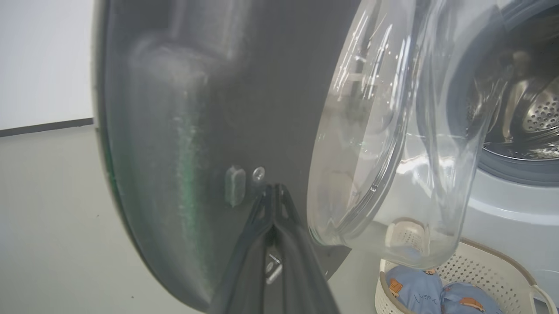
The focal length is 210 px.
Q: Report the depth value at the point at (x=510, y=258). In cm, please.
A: 42.5 cm
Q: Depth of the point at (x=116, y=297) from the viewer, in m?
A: 0.515 m
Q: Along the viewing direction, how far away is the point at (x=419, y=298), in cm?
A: 43.4 cm
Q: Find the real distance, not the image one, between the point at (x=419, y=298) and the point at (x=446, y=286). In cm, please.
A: 8.4 cm
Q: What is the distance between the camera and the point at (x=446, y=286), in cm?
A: 45.9 cm
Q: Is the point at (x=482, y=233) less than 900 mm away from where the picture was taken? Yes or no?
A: yes
